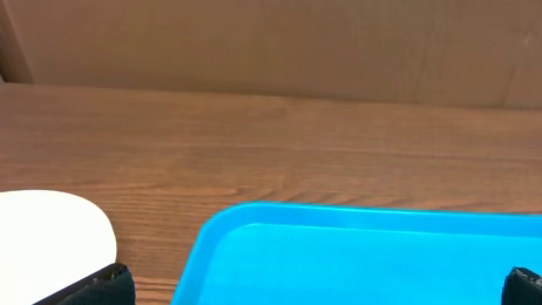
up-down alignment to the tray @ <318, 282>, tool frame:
6.0 inches down
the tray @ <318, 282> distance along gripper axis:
6.0 inches
